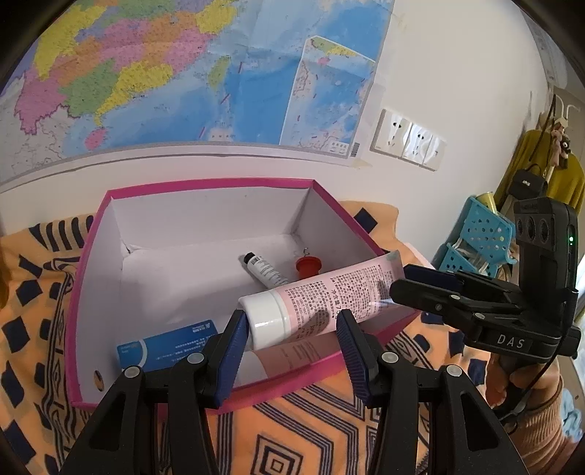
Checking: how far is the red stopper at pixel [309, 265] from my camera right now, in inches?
Looks like 12.0 inches.
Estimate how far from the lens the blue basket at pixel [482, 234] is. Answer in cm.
That's 61.3 centimeters.
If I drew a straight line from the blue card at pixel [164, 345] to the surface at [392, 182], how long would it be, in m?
Roughly 0.501 meters.
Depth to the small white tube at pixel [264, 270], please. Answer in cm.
Around 28.3 centimeters.
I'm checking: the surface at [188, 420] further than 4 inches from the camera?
No.
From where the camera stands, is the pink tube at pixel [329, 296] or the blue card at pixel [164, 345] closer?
That's the pink tube.
